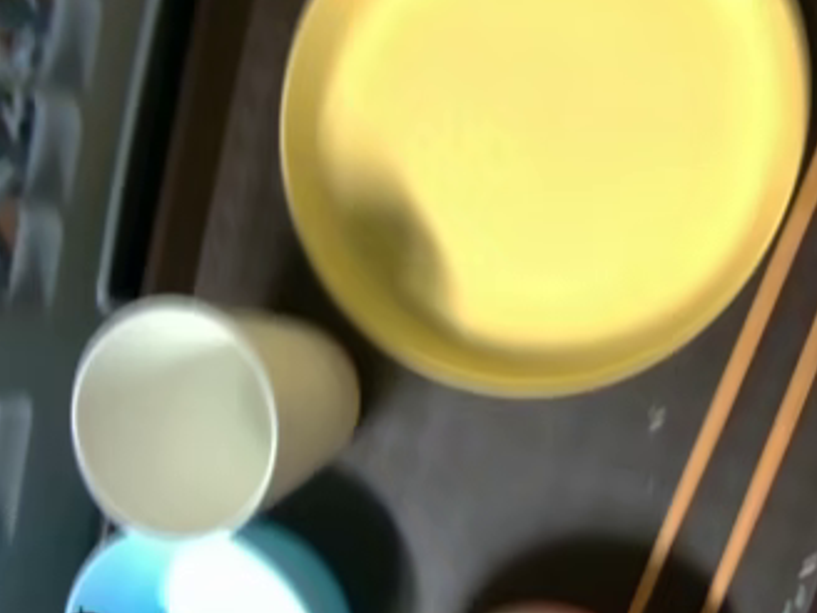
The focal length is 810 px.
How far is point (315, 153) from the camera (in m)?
0.312
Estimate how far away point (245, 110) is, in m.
0.323
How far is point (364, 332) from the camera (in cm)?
32.3
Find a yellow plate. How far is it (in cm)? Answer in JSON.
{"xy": [544, 110], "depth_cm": 29.5}
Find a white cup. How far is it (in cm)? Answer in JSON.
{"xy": [217, 392], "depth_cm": 31.0}
